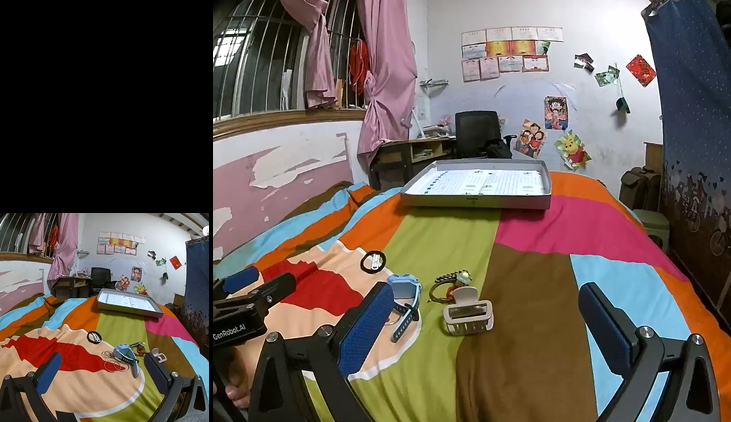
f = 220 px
- depth from camera for the black chair at pixel (476, 131)
Options: 105.5 centimeters | 211.4 centimeters | 423.8 centimeters
- 211.4 centimeters
- farther from camera: the grey shallow box at pixel (476, 202) than the silver clip at pixel (374, 262)?
Options: No | Yes
- Yes
- Quick one: depth of the pink curtain at pixel (381, 68)?
Options: 257.3 centimeters | 139.8 centimeters
- 139.8 centimeters
- How far is it from the pink curtain at pixel (381, 68) over to the surface at (546, 392)?
Options: 24.1 centimeters | 98.5 centimeters | 48.7 centimeters | 199.2 centimeters
- 199.2 centimeters
- Tell me if the blue watch at pixel (406, 294) is nearer to the camera than 20 centimeters.
Options: Yes | No
- No
- Does the surface at (376, 272) fall at a range of less than 80 centimeters from the camera?
Options: No | Yes
- Yes
- Could you estimate how far the surface at (430, 327) is from the camera?
Options: 8.1 centimeters | 25.2 centimeters | 14.3 centimeters
- 25.2 centimeters
- How far back is the surface at (554, 44) relative to the surface at (544, 311), as seen by the camera?
Options: 95.2 centimeters | 151.8 centimeters | 242.2 centimeters
- 151.8 centimeters
